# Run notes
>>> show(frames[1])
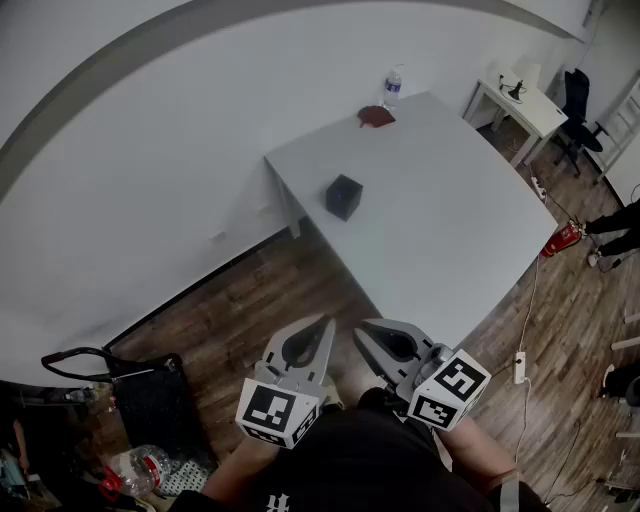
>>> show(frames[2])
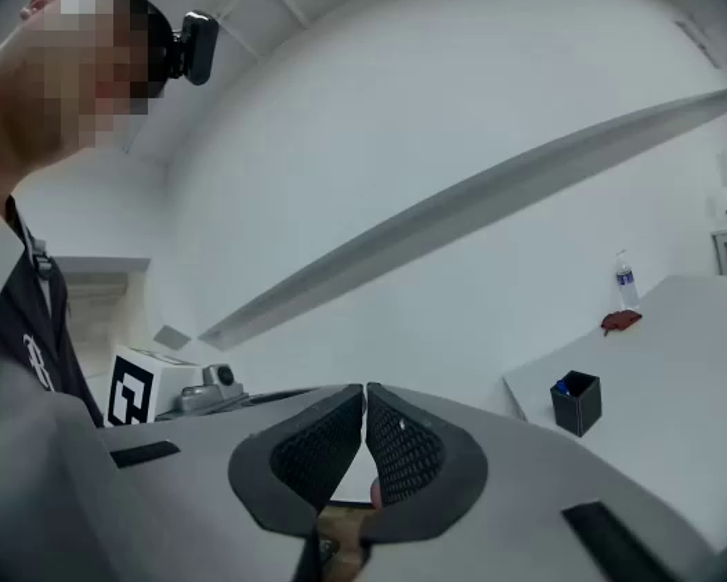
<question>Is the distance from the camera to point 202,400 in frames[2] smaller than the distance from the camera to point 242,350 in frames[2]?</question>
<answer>Yes</answer>
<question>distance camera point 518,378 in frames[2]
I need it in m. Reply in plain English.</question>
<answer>The camera is 0.606 m from point 518,378 in frames[2].</answer>
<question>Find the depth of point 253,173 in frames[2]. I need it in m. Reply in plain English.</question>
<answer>Point 253,173 in frames[2] sits about 0.799 m away.</answer>
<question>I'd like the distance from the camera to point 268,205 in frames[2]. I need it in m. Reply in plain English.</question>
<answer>About 0.773 m from the camera.</answer>
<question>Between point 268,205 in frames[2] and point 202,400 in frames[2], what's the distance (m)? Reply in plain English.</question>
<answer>I'd say 0.834 m.</answer>
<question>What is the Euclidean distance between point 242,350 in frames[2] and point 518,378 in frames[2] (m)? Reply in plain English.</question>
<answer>The distance is about 1.291 m.</answer>
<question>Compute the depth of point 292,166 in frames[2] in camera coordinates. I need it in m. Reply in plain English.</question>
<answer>It's roughly 0.727 m from the lens.</answer>
